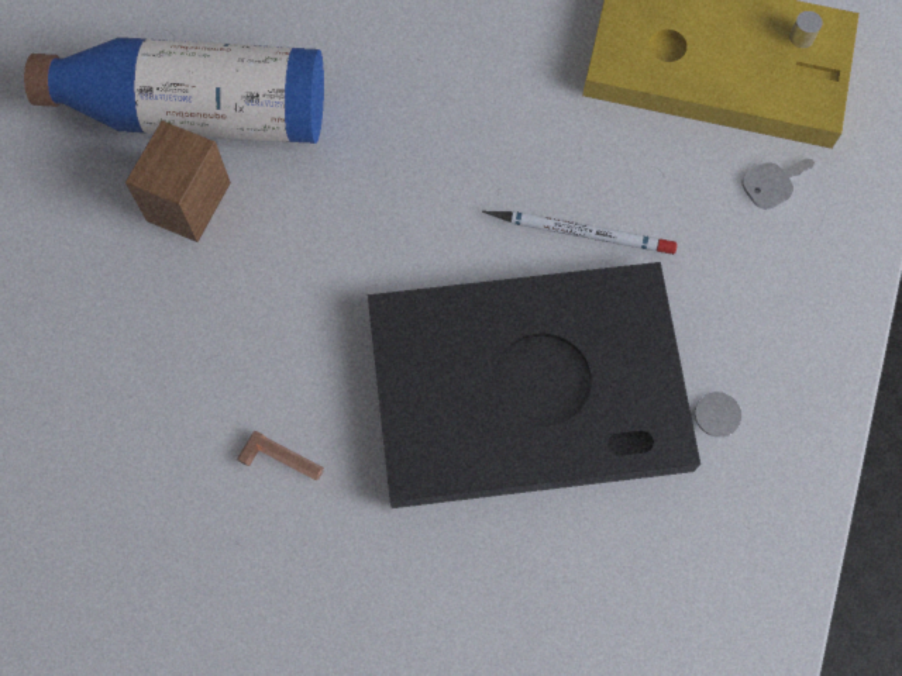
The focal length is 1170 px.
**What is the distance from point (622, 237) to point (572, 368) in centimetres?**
9

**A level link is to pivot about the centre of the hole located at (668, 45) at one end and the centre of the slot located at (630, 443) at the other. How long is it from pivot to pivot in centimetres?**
25

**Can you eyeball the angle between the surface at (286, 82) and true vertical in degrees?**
74

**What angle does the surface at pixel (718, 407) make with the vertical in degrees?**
90

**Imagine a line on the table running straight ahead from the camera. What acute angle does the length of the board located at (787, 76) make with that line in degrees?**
78

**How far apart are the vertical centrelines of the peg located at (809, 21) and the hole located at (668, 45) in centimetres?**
8

